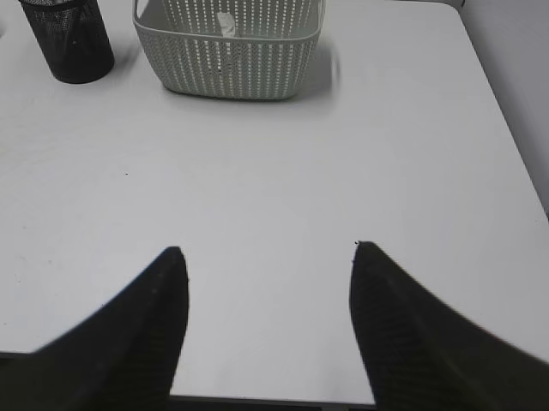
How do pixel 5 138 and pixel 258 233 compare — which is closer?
pixel 258 233

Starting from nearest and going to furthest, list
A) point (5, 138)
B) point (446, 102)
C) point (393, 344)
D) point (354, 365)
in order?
point (393, 344)
point (354, 365)
point (5, 138)
point (446, 102)

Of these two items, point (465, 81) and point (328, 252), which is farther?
point (465, 81)

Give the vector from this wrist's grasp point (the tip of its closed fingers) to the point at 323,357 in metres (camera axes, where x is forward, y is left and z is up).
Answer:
(0.198, -0.037, -0.101)

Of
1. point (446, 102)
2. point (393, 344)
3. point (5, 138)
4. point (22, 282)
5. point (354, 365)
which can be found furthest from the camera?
point (446, 102)

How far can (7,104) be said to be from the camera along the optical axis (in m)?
0.483

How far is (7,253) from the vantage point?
36.7 cm

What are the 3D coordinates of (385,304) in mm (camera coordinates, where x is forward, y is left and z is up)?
(93, -24, -25)

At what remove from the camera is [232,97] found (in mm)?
490

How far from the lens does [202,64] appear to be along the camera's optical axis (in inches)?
17.72

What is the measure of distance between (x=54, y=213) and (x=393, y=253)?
1.023 ft

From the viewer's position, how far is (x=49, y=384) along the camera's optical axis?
6.0 centimetres

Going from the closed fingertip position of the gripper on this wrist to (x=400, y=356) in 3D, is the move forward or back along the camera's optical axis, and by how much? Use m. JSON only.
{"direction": "back", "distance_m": 0.036}

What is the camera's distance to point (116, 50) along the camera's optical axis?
1.806 feet

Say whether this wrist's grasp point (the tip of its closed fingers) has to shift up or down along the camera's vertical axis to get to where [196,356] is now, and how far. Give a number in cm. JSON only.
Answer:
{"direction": "down", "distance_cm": 10.0}

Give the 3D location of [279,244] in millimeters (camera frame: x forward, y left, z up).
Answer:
(378, -2, -49)

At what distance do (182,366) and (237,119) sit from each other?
27.0 centimetres

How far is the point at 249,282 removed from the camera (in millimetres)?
354

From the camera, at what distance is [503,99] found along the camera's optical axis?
0.531 m

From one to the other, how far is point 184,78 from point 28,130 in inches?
6.91

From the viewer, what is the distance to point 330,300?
0.346m

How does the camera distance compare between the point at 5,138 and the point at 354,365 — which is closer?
the point at 354,365

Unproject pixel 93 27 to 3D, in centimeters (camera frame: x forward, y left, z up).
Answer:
(48.1, 20.8, 18.4)

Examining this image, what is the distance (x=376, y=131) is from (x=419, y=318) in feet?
1.345

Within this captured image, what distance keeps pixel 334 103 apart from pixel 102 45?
0.283m

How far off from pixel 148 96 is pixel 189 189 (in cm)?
15.3

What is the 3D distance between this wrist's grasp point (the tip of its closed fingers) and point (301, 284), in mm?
240
